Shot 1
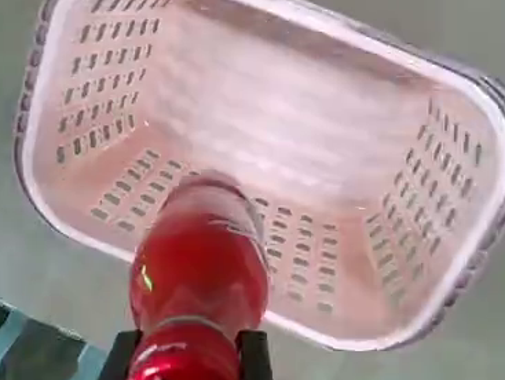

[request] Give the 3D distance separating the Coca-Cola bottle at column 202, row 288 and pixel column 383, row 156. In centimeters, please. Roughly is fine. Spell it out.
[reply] thirty-five centimetres
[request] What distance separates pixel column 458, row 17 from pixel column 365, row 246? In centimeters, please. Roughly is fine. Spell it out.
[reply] twenty centimetres
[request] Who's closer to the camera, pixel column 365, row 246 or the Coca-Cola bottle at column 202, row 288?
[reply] the Coca-Cola bottle at column 202, row 288
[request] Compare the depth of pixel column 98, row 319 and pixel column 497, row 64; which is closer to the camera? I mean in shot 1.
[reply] pixel column 497, row 64
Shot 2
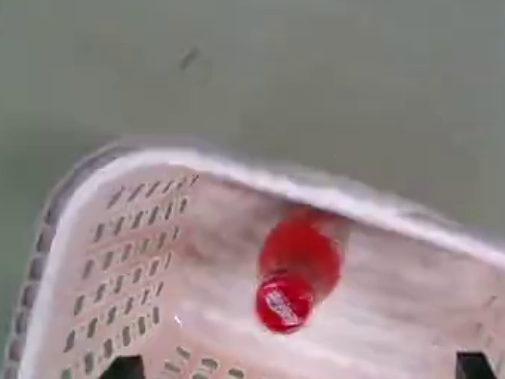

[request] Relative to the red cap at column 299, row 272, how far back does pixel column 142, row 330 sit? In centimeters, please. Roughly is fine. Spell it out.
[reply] nine centimetres
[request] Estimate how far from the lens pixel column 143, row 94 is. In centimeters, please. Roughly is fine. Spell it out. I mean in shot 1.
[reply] forty-seven centimetres
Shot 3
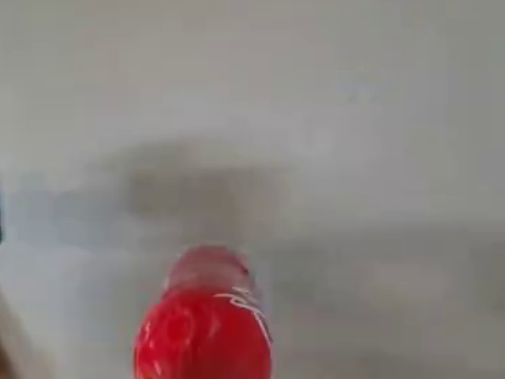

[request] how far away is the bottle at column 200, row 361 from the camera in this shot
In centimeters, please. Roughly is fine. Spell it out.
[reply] sixteen centimetres
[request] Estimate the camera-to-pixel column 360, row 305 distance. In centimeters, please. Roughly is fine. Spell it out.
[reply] forty-six centimetres
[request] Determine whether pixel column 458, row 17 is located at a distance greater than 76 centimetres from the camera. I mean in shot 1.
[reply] no
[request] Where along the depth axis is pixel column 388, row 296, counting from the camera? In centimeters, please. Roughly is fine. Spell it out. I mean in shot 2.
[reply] forty-five centimetres
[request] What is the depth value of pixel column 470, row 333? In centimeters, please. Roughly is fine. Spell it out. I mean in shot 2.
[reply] forty-three centimetres
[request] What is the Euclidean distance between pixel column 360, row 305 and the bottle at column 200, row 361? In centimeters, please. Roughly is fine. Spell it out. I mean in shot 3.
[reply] thirty-three centimetres
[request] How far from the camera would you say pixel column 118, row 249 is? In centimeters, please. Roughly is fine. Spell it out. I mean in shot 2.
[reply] thirty-seven centimetres
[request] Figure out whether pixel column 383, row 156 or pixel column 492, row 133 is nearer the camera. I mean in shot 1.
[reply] pixel column 492, row 133
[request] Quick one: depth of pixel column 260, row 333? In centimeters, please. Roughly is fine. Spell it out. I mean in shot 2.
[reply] forty-eight centimetres
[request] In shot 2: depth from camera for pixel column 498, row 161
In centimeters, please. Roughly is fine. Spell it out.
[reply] forty-two centimetres
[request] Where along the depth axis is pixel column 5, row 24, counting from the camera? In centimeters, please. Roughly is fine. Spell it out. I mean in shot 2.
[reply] forty-eight centimetres
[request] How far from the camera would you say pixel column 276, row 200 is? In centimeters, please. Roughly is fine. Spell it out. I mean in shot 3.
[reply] fifty-one centimetres
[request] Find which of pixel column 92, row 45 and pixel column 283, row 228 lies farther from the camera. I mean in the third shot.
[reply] pixel column 92, row 45
